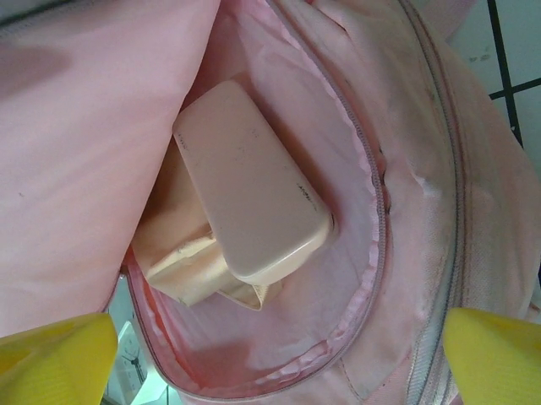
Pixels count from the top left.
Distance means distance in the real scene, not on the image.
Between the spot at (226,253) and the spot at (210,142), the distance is 3 in.
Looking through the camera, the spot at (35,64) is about 6 in away.
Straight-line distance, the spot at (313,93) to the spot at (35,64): 6 in.
